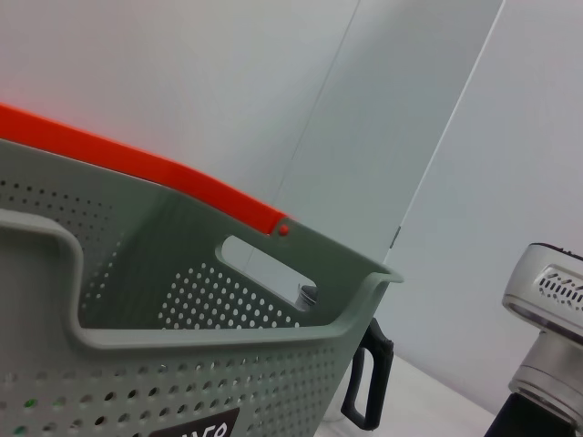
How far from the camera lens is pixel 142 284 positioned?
50.6cm

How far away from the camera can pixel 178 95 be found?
1.668ft

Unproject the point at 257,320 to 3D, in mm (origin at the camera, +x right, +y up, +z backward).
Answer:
(-24, -83, -464)

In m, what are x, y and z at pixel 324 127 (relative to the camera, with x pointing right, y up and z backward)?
(0.049, 0.119, -0.691)

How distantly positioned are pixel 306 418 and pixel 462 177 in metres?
0.677

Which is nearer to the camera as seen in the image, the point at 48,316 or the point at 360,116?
the point at 48,316

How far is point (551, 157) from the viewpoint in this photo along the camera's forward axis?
2.819 ft

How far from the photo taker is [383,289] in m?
0.356

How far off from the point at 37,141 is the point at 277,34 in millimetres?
271

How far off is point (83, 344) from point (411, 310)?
840 millimetres

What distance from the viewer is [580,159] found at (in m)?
0.835

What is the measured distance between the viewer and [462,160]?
93.9 cm

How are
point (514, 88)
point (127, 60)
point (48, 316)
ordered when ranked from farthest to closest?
point (514, 88), point (127, 60), point (48, 316)

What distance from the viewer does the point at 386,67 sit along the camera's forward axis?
74.1cm

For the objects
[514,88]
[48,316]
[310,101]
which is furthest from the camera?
[514,88]

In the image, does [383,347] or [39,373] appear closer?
[39,373]

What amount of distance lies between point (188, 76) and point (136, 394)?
0.356 m

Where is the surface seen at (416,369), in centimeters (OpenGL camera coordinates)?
(21.7, -24.3, -92.2)

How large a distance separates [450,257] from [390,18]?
41.6cm

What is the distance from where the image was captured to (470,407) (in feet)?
2.746

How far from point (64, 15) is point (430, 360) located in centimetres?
76.5

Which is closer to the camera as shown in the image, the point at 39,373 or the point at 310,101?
the point at 39,373

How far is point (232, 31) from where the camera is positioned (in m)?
0.527
